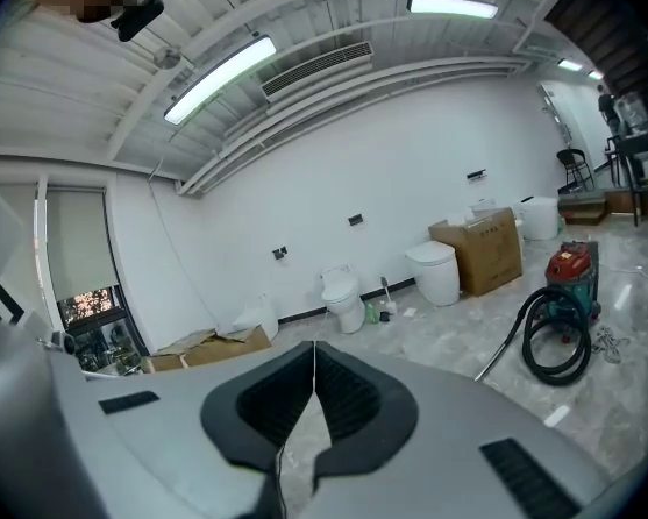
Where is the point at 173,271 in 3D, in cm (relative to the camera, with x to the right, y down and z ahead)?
(-188.1, 16.7, 178.5)

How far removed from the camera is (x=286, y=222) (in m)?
2.357

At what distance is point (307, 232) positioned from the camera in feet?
7.661

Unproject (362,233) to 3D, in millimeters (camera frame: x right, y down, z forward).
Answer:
(497, -336, 2228)

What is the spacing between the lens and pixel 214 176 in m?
2.378

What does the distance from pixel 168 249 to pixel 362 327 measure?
8.277ft

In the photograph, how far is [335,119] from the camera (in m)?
2.024

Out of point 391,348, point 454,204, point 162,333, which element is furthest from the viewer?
point 454,204

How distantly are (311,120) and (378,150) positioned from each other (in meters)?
1.018

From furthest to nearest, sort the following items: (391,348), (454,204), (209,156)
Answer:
(209,156)
(454,204)
(391,348)

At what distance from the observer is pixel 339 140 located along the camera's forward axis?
2.067m

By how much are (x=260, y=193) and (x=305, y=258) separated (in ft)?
3.809

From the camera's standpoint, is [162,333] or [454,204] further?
[454,204]

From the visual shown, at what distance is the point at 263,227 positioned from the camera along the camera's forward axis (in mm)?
2421

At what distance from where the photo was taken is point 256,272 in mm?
2546

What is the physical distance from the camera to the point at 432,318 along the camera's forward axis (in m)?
1.373

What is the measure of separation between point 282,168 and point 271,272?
4.990 feet

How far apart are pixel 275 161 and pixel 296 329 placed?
237.4 centimetres

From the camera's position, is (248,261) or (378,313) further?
(248,261)

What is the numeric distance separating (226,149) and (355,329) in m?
2.638

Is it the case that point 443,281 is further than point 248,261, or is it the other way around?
point 248,261

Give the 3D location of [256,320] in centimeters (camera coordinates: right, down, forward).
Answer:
(-82.9, 76.3, 202.7)

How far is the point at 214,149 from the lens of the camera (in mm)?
1974
